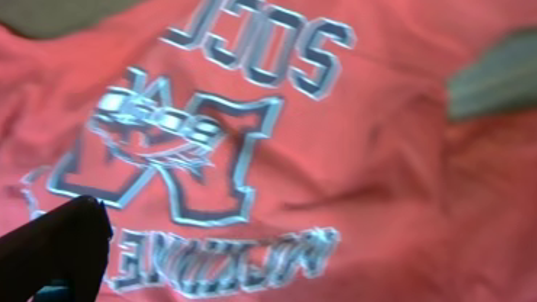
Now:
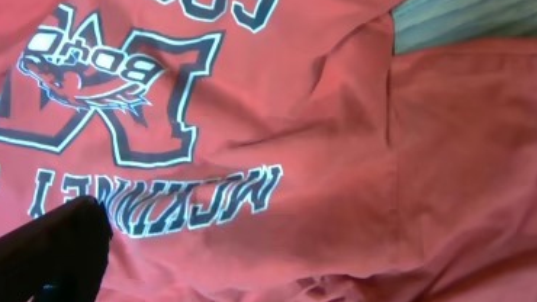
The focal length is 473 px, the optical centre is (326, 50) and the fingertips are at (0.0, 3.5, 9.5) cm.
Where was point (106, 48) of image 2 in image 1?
[171, 110]
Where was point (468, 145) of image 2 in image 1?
[524, 216]
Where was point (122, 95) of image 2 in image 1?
[183, 154]
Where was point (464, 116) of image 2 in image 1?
[519, 185]
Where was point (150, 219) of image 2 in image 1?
[204, 279]
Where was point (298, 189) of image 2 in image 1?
[352, 254]
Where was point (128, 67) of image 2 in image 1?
[191, 128]
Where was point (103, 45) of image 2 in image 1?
[169, 107]
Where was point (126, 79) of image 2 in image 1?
[189, 139]
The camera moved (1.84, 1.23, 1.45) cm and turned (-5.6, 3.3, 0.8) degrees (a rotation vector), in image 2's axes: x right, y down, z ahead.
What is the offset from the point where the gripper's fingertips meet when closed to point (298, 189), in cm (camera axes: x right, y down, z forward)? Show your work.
Match in image 1: (352, 254)
Lens distortion: small
Corrected for the turn = (352, 254) rotated by (5.6, -3.3, -0.8) degrees = (327, 201)
Parallax in x = 327 - 298 = 29 px
Pixels from centre = 327 - 326 = 1 px
Depth = (focal length * move right - pixels from centre * move ahead) / parallax = (473 * 1.84 - 1 * 1.45) / 29 = (870.32 - 1.45) / 29 = 868.87 / 29 = 30.0 cm
Right of the camera = (x - centre x) * depth / focal length = (298 - 326) * 30.0 / 473 = -1.8 cm
Down from the camera = (y - centre y) * depth / focal length = (189 - 50) * 30.0 / 473 = 8.8 cm
Offset = (right, down, depth) - fingertips = (-1.8, 8.8, 30.0) - (0.0, 3.5, 9.5) = (-1.8, 5.3, 20.5) cm
Would closing now pinch that exact spot? no
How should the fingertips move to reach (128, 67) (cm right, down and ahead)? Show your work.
Match in image 1: (191, 128)
Lens distortion: small
Corrected for the turn = (191, 128) rotated by (5.6, -3.3, -0.8) degrees = (164, 84)
Parallax in x = 164 - 128 = 36 px
Pixels from centre = 164 - 326 = -162 px
Depth = (focal length * move right - pixels from centre * move ahead) / parallax = (473 * 1.84 - (-162) * 1.45) / 36 = (870.32 - (-234.9)) / 36 = 1105.22 / 36 = 30.7 cm
Right of the camera = (x - centre x) * depth / focal length = (128 - 326) * 30.7 / 473 = -12.9 cm
Down from the camera = (y - centre y) * depth / focal length = (67 - 50) * 30.7 / 473 = 1.1 cm
Offset = (right, down, depth) - fingertips = (-12.9, 1.1, 30.7) - (0.0, 3.5, 9.5) = (-12.9, -2.4, 21.2) cm
Would closing now pinch that exact spot? no
